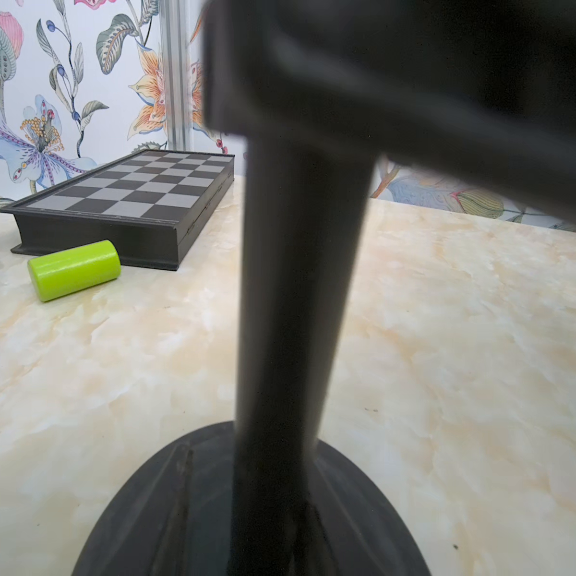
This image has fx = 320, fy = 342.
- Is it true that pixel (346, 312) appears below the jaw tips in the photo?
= no
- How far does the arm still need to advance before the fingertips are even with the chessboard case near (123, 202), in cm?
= 24.6
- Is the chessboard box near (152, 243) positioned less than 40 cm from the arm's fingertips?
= yes
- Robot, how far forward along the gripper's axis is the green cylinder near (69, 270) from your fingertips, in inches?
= 5.7
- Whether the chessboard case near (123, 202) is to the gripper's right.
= no
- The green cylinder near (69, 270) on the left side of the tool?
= yes
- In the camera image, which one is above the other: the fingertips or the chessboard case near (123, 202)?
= the chessboard case near (123, 202)
